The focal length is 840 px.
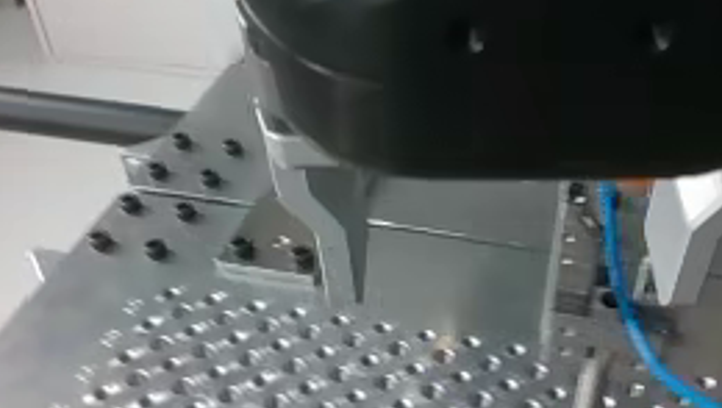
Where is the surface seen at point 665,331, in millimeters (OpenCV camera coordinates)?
(133, 56, 356)

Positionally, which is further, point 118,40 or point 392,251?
point 118,40

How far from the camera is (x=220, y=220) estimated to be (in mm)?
439

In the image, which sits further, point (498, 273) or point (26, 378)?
point (498, 273)

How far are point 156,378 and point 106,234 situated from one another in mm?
103

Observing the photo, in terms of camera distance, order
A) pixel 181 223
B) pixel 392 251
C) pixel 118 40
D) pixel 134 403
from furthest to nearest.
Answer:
pixel 118 40
pixel 181 223
pixel 392 251
pixel 134 403

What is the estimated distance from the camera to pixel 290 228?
42.2cm

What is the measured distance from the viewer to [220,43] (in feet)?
6.067

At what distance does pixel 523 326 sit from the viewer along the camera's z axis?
1.207 feet

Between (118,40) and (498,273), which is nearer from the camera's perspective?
(498,273)

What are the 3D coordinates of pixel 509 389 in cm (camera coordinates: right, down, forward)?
(6.2, 7.8, 34.6)

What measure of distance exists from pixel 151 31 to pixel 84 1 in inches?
5.94

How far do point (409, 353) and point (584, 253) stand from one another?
17.6 centimetres

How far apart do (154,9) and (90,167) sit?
1.264ft

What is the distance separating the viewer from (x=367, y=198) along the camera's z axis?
448 millimetres

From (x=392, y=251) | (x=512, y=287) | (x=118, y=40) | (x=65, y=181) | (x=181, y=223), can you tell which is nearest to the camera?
(x=512, y=287)

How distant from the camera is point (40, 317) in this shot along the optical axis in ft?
1.286

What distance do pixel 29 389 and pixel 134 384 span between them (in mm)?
41

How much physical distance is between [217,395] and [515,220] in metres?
0.171

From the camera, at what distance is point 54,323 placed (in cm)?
38.8

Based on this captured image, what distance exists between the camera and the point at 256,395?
34.7 centimetres

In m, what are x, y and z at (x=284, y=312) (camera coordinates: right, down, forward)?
(-0.034, 0.049, 0.384)

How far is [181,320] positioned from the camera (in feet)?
1.260
